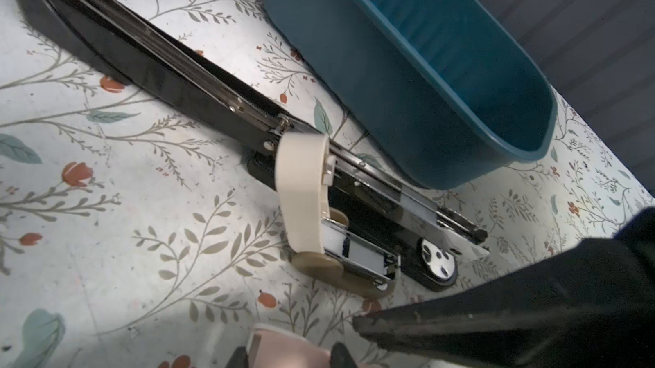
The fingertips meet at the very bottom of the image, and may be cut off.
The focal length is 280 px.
**Question:** What depth would a depth sensor at the camera report for the blue tub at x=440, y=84?
**Answer:** 15.4 centimeters

**Question:** What depth would a depth sensor at the camera report for the floral table covering?
**Answer:** 11.3 centimeters

**Question:** Does the blue tub lie left or right of the jaws?
**Answer:** right

**Question:** How far do I shift left or right to line up with the floral table covering?
**Answer:** left by 7.9 centimeters

**Question:** Give the vertical distance between the gripper's pointing direction and the floral table covering in the hand-mounted camera view.
**Answer:** up by 1.5 centimeters

